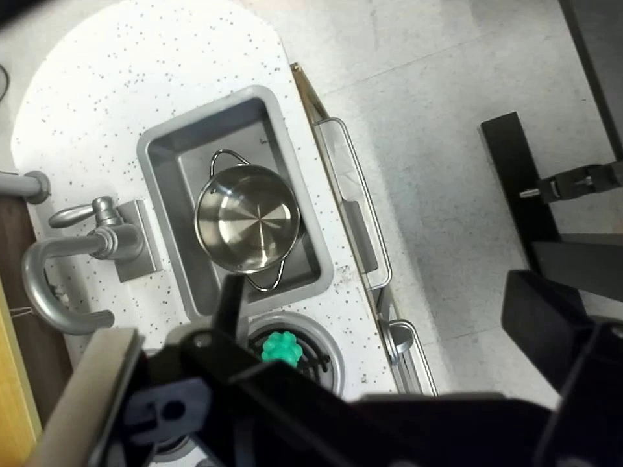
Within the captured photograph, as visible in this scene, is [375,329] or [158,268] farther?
[158,268]

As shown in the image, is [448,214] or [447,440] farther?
[448,214]

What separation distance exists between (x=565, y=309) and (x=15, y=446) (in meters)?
0.357

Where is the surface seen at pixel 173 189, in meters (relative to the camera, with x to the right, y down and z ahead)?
(-0.175, -0.056, 0.599)

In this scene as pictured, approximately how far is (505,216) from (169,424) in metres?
1.028

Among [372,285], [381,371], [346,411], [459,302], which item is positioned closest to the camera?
[346,411]

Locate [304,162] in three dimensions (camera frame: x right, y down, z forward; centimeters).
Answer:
(-0.8, -8.1, 54.6)

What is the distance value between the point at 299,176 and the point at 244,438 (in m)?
0.461

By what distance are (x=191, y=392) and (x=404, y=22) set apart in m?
1.143

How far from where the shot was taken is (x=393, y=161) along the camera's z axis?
108.9 cm

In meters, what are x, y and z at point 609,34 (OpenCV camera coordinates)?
(0.218, -0.146, 0.358)

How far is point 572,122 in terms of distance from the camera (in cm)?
101.4

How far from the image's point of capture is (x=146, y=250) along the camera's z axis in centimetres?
56.8

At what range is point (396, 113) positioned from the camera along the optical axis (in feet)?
3.581

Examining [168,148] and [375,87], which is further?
[375,87]

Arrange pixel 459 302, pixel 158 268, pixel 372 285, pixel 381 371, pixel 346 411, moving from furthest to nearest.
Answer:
1. pixel 459 302
2. pixel 372 285
3. pixel 158 268
4. pixel 381 371
5. pixel 346 411

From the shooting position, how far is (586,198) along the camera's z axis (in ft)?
3.271

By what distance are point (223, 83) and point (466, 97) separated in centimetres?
67.6

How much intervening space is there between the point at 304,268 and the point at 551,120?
0.748 m

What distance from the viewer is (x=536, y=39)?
103.9cm

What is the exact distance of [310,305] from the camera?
0.536 metres

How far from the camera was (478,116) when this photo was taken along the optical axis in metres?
1.054

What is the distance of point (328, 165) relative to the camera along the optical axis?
59.6cm
